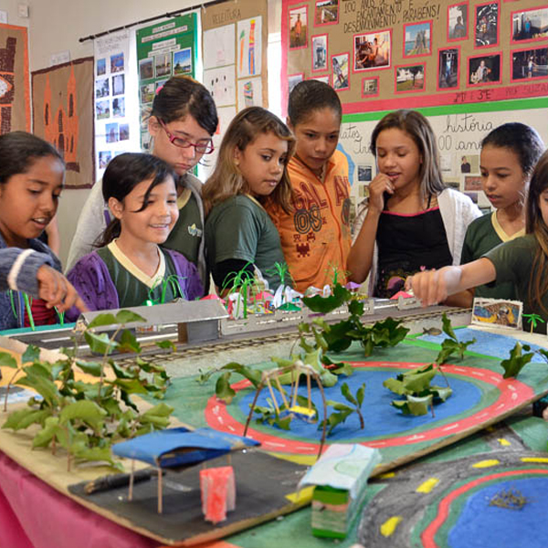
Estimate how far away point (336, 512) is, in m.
0.764
